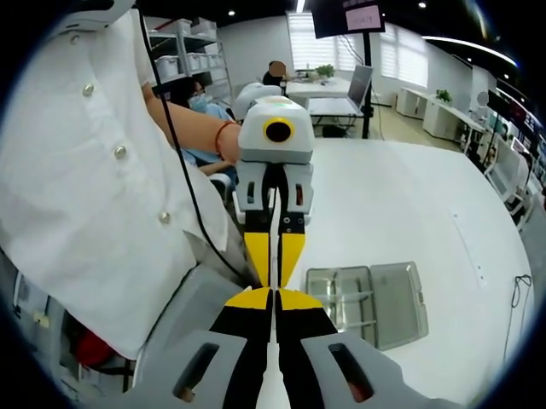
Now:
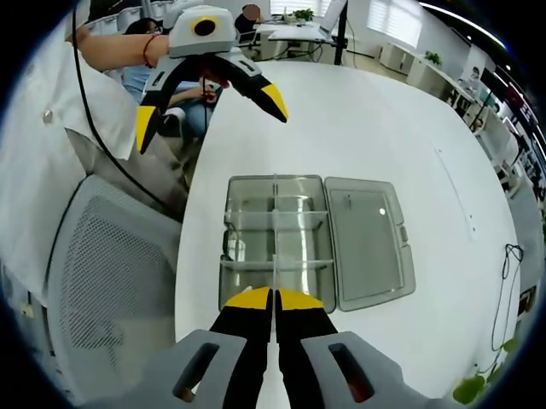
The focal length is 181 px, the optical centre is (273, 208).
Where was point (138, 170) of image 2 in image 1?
[228, 255]
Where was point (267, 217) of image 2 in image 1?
[334, 297]
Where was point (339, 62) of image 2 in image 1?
[366, 133]
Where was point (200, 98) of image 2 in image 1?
hidden
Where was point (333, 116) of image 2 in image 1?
[370, 202]
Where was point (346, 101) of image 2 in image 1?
[379, 184]
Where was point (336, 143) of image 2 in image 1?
[374, 230]
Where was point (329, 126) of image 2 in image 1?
[368, 214]
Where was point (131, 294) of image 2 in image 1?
hidden
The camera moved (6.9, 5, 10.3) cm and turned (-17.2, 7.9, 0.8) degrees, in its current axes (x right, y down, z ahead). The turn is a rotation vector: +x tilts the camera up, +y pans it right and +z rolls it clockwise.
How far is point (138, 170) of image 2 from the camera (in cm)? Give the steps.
Same point in image 1: (228, 255)
Lens distortion: too large to triangulate
Estimated depth ≈ 20.5 cm
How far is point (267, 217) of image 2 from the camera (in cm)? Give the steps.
Same point in image 1: (334, 297)
Lens distortion: too large to triangulate
Estimated depth ≈ 20.3 cm
